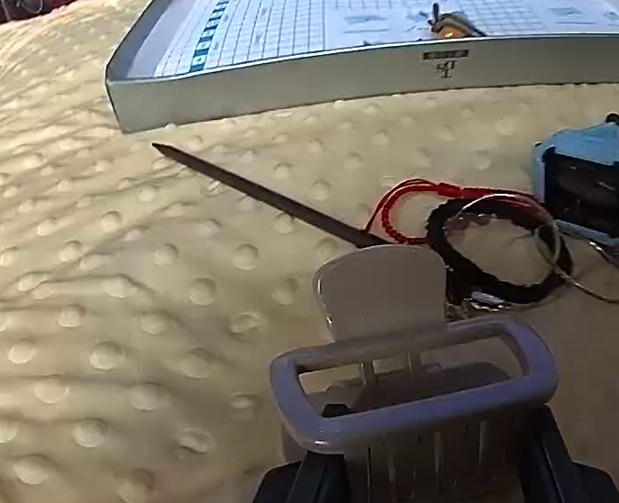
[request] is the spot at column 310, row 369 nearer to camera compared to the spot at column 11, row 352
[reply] Yes
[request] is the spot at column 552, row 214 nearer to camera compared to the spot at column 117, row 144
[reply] Yes
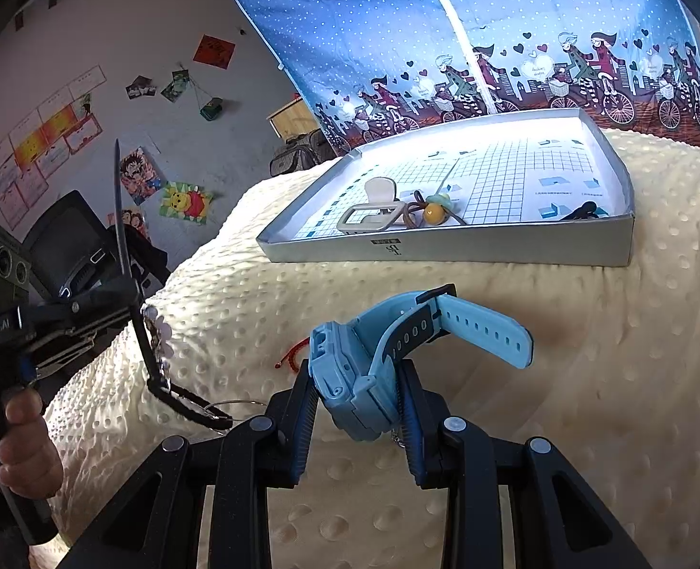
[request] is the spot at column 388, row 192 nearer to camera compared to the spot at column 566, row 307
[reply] No
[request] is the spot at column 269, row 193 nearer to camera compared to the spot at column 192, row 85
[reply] Yes
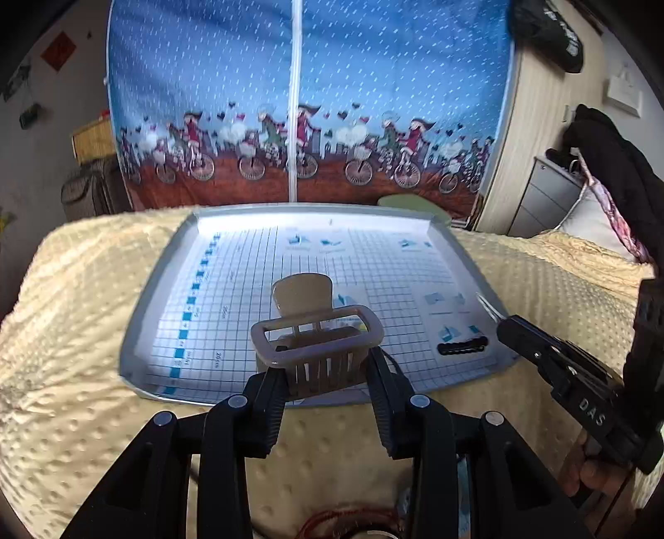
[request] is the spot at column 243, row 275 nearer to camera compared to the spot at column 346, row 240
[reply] Yes
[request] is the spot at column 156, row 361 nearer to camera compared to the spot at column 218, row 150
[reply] Yes
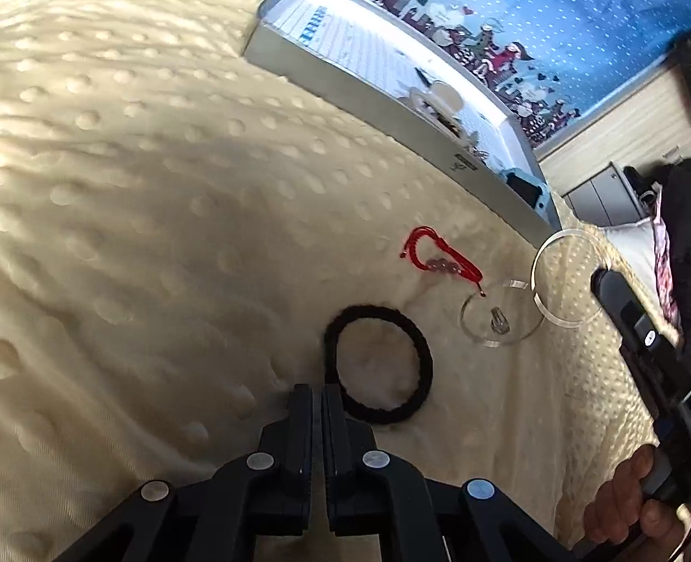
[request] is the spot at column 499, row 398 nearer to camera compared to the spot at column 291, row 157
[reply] No
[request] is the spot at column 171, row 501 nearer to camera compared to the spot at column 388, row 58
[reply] Yes
